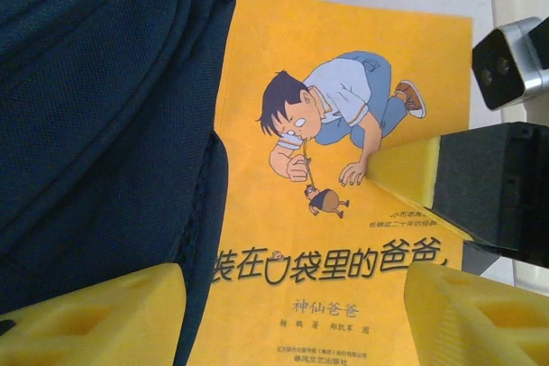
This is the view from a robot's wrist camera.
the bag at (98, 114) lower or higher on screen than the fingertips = higher
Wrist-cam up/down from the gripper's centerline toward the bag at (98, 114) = up
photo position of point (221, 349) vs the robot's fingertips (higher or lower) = lower
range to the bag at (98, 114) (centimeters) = 9
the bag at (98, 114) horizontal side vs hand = left
